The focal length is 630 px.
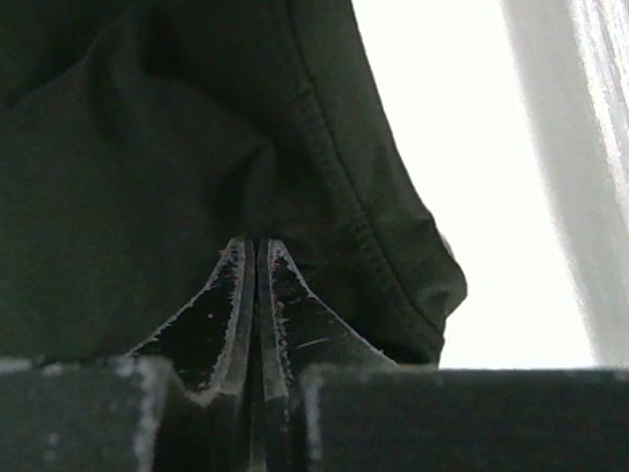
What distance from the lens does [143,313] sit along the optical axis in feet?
0.615

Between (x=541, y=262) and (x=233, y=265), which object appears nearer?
(x=233, y=265)

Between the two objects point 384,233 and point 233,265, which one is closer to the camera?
point 233,265

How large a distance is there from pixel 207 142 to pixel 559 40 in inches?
3.52

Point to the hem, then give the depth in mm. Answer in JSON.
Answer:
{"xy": [352, 180], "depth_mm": 161}

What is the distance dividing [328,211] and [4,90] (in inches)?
3.67

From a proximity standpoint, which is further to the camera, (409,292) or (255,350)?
(409,292)

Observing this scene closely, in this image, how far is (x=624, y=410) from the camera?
0.111ft

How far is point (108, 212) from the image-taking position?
17.0 centimetres

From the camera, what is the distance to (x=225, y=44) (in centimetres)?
14.7

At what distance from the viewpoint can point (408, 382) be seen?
1.34 inches

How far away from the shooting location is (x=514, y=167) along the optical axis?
0.558 feet

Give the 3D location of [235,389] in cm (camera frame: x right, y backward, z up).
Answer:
(-0.9, -6.9, -1.7)

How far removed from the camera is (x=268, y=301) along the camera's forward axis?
0.102 meters

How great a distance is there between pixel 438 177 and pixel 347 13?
54 mm

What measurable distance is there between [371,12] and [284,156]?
0.138ft

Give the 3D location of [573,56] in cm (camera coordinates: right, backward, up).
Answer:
(6.3, -15.2, 4.3)

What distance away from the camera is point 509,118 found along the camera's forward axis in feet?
0.533
